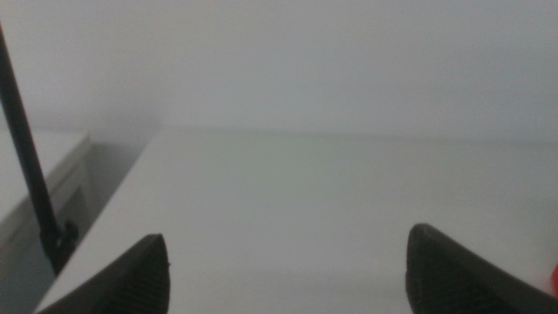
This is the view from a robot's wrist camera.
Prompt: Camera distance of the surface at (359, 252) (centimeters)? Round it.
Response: Looks like 43 cm.

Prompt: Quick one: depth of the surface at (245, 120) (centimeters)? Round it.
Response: I'd estimate 65 cm.

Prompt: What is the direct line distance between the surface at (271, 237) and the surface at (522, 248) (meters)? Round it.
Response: About 0.28 m, straight-line.

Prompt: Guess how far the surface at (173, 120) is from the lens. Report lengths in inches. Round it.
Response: It's 26 in away.

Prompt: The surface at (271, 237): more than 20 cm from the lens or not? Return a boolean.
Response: True

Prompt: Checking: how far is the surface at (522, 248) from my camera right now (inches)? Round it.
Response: Roughly 17 in from the viewpoint.

